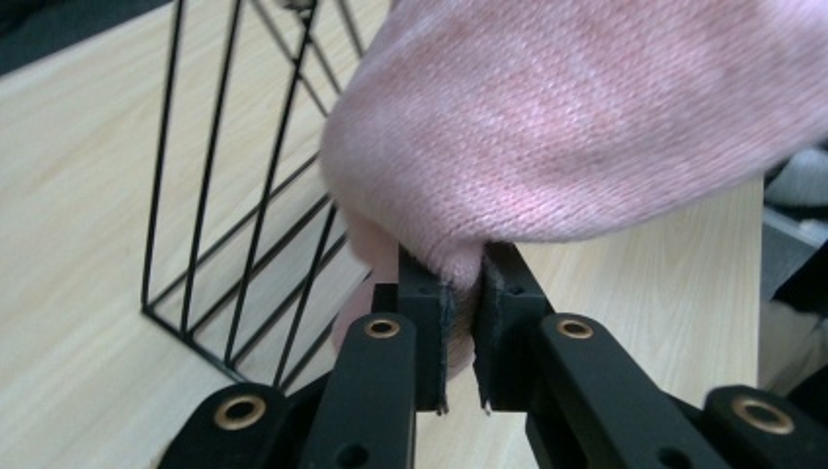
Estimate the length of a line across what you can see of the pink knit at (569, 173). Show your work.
Real size: about 10.5 cm
Edge pixels: (323, 173), (758, 173)
Apparent size = 758 - 323 = 435 px
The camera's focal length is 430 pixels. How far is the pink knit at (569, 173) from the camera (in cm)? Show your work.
Distance from the camera = focal length * real size / apparent size = 430 * 10.5 / 435 = 10.4 cm
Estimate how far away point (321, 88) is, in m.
0.39
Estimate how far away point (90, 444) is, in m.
0.21
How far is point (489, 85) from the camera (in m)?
0.10
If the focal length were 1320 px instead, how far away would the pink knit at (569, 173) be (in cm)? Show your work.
Distance from the camera = focal length * real size / apparent size = 1320 * 10.5 / 435 = 31.9 cm
